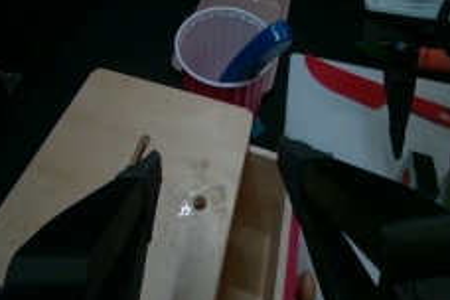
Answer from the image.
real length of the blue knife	0.06 m
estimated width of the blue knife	0.02 m
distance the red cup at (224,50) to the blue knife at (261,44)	0.11 m
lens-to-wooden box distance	0.19 m
